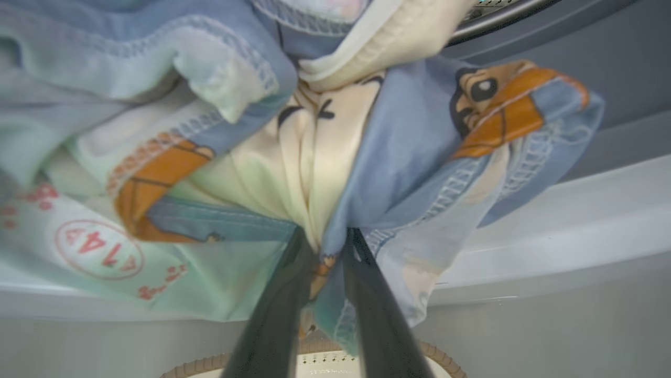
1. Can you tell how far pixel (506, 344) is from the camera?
12.7 inches
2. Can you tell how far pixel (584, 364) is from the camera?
12.5 inches
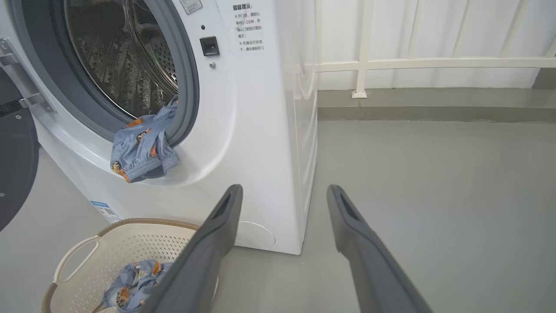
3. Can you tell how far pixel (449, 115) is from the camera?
31.8 inches
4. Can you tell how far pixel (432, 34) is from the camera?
31.3 inches
